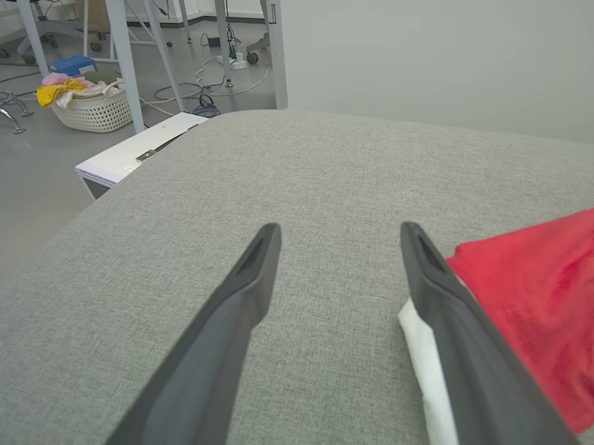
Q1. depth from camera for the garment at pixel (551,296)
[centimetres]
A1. Roughly 14.9 centimetres

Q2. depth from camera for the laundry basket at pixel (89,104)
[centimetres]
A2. Roughly 111.3 centimetres

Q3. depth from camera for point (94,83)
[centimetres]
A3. Roughly 125.1 centimetres

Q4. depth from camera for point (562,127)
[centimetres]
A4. Roughly 51.9 centimetres

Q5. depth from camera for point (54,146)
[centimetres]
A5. Roughly 118.5 centimetres

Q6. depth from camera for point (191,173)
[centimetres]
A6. Roughly 32.5 centimetres

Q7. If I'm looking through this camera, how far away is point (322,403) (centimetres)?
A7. Roughly 15.9 centimetres

